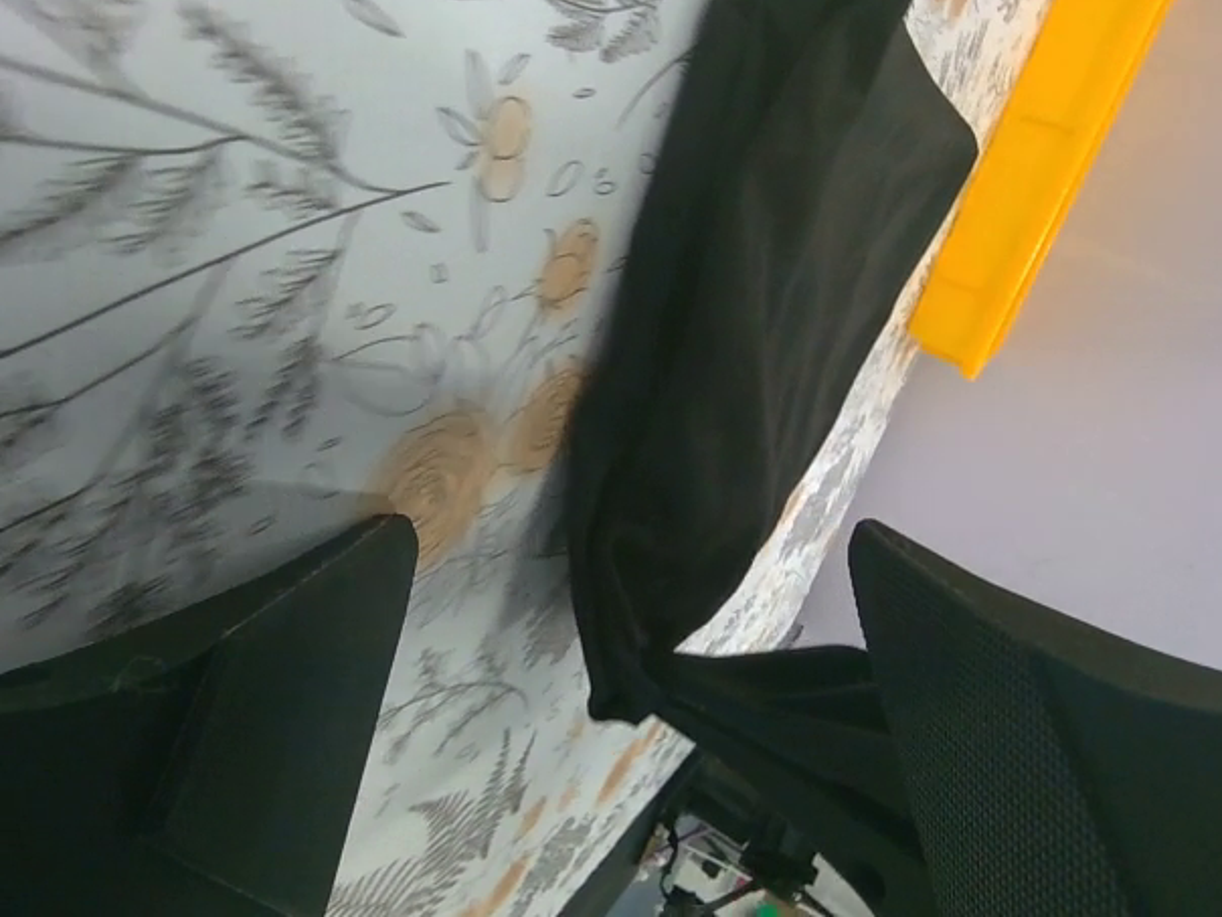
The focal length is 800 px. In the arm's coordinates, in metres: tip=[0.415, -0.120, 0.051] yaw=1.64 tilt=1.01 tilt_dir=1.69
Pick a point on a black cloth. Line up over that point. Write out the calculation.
Black cloth: at (816, 158)
Spot straight below the gripper: (469, 452)
Error right in the image ~ 0.091 m
Error up in the image ~ 0.032 m
Image right, in the arm's axes = (cos(yaw), sin(yaw)) = (cos(1.64), sin(1.64)) = (-0.069, 0.998)
Image up, in the arm's axes = (-sin(yaw), cos(yaw)) = (-0.998, -0.069)
Move = error right * image right + error up * image up = 0.091 * (-0.069, 0.998) + 0.032 * (-0.998, -0.069) = (-0.038, 0.089) m
Target = tip + move = (0.415, -0.120) + (-0.038, 0.089) = (0.377, -0.031) m
Length of the move = sqrt((-0.038)**2 + 0.089**2) = 0.097 m
Lined up before moving (within 0.02 m)? 0.097 >= 0.02, so no
